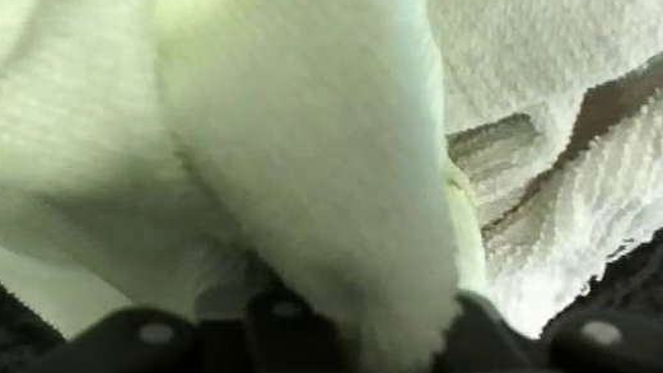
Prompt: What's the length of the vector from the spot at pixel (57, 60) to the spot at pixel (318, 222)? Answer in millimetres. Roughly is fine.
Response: 43 mm.

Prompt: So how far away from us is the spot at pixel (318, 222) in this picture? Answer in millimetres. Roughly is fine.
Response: 131 mm.

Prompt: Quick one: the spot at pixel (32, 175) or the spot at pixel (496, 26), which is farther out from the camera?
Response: The spot at pixel (496, 26).

